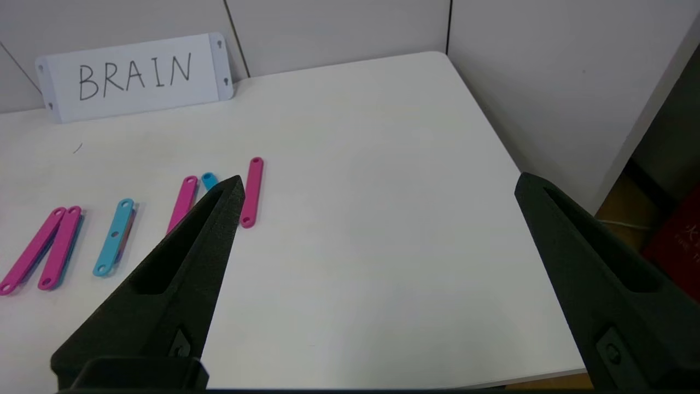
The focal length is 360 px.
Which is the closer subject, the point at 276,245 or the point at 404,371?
the point at 404,371

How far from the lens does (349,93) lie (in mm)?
624

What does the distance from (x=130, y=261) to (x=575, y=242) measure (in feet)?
1.534

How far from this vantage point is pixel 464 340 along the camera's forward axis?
320 mm

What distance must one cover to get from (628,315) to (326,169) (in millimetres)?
440

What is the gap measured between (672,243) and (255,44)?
4.133 ft

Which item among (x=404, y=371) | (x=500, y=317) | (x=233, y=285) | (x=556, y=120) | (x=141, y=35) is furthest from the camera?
(x=141, y=35)

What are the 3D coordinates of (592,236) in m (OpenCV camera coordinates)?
(0.063, 0.009, 0.093)

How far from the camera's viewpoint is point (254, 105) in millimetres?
629

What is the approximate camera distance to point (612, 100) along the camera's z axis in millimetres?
421

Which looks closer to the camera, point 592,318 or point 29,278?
point 592,318

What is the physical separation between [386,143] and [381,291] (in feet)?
0.794

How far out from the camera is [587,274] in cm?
8.6

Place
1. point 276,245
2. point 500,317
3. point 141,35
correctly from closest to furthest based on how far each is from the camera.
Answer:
point 500,317
point 276,245
point 141,35

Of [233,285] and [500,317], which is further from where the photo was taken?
[233,285]

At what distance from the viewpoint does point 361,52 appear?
0.692 m

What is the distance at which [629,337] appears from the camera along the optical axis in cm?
7.3

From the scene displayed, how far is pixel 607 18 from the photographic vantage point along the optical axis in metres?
0.394

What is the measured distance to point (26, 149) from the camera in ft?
1.999

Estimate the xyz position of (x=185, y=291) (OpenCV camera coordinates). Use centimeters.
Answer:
(-3.9, 2.1, 8.3)

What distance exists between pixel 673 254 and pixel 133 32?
4.816 ft

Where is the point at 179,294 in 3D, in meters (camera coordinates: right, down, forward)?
(-0.039, 0.021, 0.080)

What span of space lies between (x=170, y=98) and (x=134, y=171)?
178 millimetres
